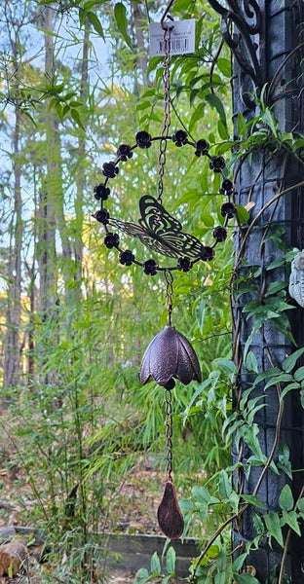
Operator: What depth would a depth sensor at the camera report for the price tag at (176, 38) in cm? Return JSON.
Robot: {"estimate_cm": 74.1}
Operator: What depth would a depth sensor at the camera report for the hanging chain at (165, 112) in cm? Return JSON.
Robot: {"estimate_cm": 74.6}
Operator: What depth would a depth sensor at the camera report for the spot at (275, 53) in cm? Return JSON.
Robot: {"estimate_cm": 80.9}
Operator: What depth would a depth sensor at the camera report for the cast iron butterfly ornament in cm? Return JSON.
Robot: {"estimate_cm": 74.4}
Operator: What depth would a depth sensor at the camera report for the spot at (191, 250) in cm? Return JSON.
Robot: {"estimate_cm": 74.1}
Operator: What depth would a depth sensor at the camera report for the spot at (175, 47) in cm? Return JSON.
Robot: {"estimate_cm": 74.3}
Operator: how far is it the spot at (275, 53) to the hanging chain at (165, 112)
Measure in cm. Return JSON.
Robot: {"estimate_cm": 18.5}
